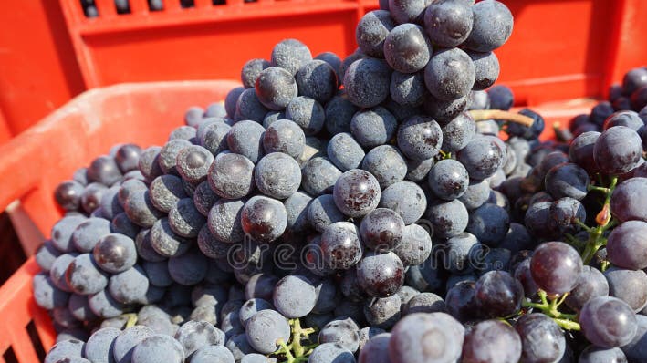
Between the surface at (x=401, y=48) and the grape seen at (x=424, y=344), the one that lies farther from the camera is the surface at (x=401, y=48).
Between the surface at (x=213, y=307) and the surface at (x=427, y=349), the one that lies farther from the camera is the surface at (x=213, y=307).
Measured from the camera, the dark purple grape seen at (x=492, y=347) is 169 millimetres away.
